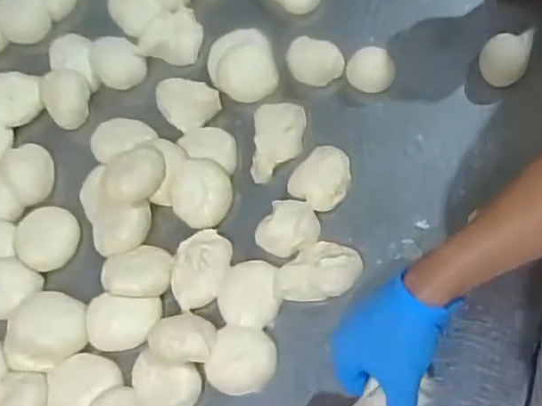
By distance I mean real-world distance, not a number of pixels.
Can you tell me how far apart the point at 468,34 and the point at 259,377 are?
0.417 metres

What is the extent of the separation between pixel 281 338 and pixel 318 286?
0.062 metres

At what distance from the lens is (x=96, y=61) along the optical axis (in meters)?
0.690

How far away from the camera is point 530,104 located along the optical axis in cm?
58.0

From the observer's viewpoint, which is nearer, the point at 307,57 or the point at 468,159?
the point at 468,159

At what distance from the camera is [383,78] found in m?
0.618

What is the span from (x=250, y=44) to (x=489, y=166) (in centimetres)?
28.0

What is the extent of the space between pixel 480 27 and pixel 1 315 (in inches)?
21.92

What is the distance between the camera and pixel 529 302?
0.508 m

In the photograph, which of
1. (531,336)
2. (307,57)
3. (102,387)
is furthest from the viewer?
(307,57)

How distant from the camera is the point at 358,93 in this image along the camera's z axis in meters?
0.627

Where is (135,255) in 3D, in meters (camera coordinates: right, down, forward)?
(-0.122, 0.049, 0.587)

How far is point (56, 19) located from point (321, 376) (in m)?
0.499

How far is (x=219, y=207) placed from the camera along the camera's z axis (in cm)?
59.4

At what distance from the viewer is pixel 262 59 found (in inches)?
25.58

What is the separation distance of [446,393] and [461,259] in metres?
0.163

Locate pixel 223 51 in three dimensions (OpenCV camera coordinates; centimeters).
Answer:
(-4.4, -15.6, 64.8)

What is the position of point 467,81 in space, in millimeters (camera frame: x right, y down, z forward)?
(204, -126, 605)

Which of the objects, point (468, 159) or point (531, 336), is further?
point (468, 159)

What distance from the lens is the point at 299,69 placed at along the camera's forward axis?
2.101 feet

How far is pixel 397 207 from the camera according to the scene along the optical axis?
0.578 m

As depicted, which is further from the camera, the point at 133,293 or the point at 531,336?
the point at 133,293

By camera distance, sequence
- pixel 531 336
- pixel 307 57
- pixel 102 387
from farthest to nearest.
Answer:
pixel 307 57 > pixel 102 387 > pixel 531 336
